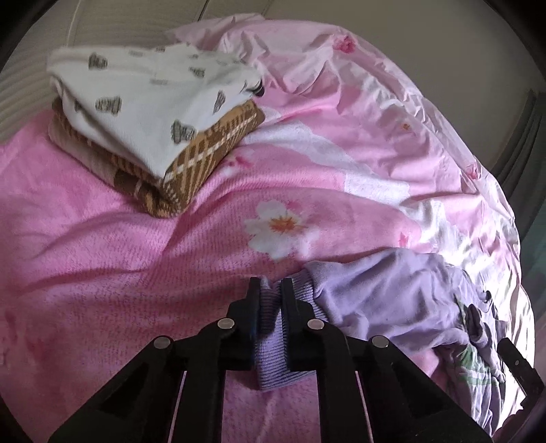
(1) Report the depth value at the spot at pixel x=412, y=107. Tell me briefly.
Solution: Maybe 0.432 meters.
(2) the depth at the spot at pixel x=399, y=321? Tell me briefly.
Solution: I'd estimate 0.137 meters.
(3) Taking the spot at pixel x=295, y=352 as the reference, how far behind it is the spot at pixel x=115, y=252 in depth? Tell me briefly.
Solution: 0.056 meters more distance.
